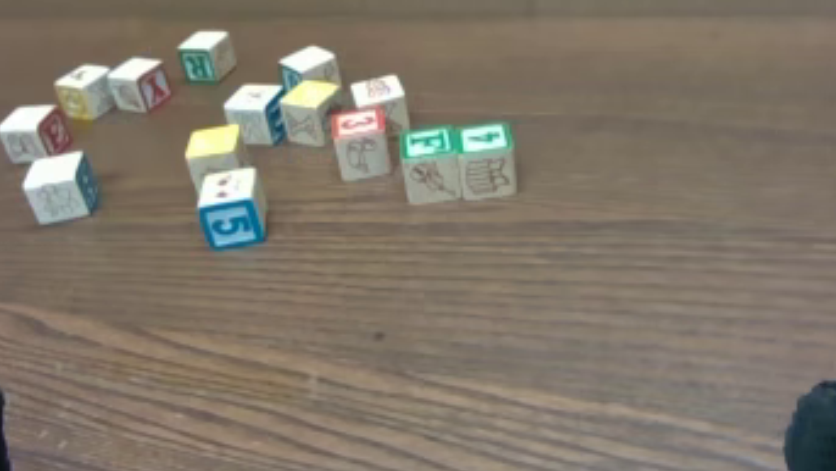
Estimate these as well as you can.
In the left-right direction, the yellow-rimmed cube at (215, 150) is displaced from the claw by 12.0 centimeters to the left.
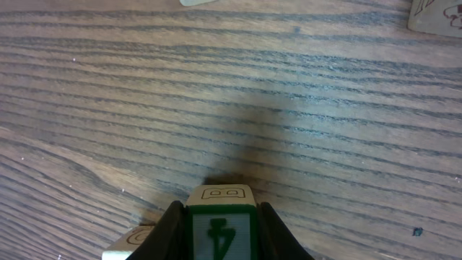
In the left-right direction, the green-faced wooden cube at (221, 213) is displaced from the claw by 0.2 centimeters to the left.
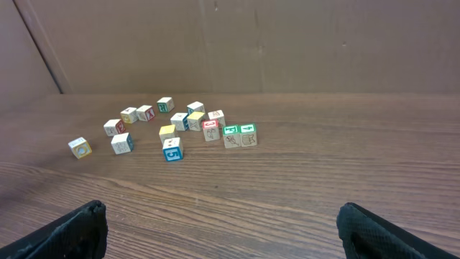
In the left-right direction, the pale picture cube at (122, 140) is displaced from the claw by 21.1 centimeters to the left.
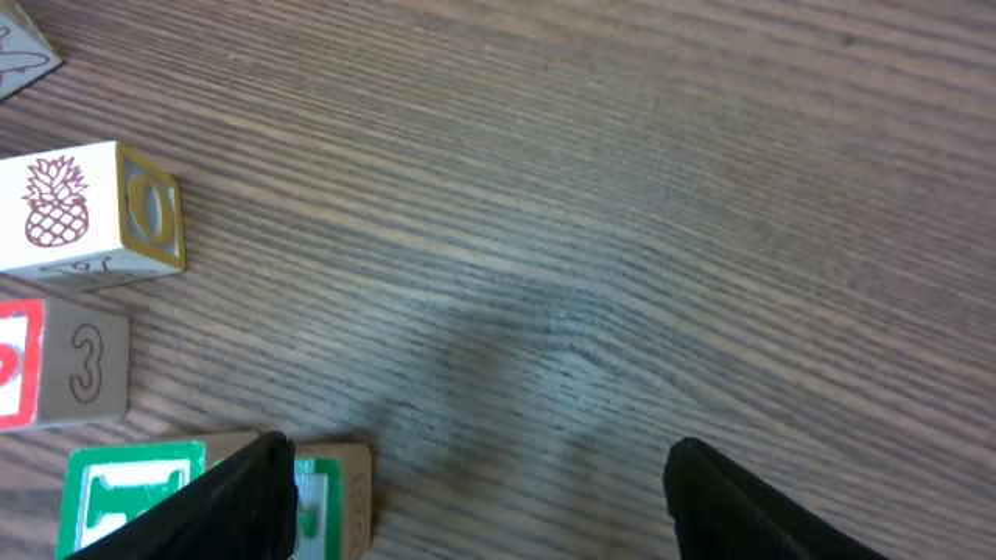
In the left-right direction, the pale picture cube at (91, 217) is displaced from the claw by 9.9 centimeters to the left.
